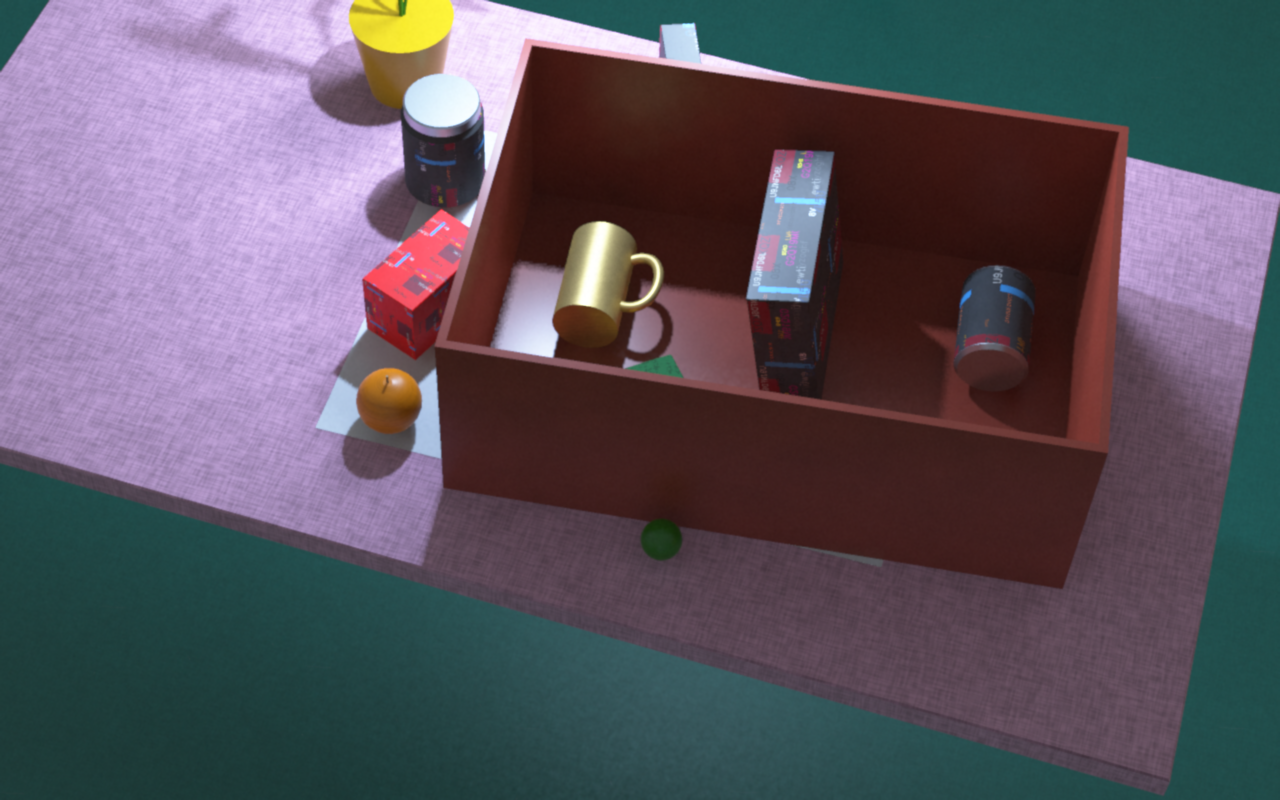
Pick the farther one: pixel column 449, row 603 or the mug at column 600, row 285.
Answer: pixel column 449, row 603
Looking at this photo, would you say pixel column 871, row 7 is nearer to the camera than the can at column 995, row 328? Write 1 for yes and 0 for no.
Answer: 0
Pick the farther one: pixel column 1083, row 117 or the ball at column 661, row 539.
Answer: pixel column 1083, row 117
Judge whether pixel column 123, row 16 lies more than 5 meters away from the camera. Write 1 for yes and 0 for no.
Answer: 0
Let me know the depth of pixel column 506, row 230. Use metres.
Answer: 2.32 meters
